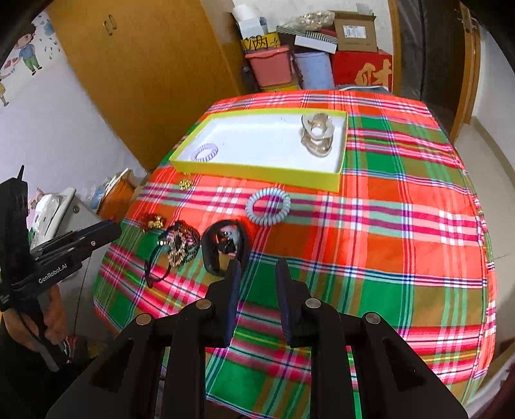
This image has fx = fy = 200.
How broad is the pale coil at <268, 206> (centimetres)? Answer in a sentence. The physical width of the pale coil at <268, 206> comes out to 5.5 cm.
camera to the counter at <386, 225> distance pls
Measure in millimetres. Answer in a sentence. Measured from the camera, the counter at <386, 225> is 183 mm away.
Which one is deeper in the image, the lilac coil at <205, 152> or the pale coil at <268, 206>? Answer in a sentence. Of the pale coil at <268, 206> and the lilac coil at <205, 152>, the more remote from the camera is the lilac coil.
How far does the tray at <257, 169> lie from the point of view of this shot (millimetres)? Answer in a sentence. In this image, the depth of the tray at <257, 169> is roughly 245 mm.
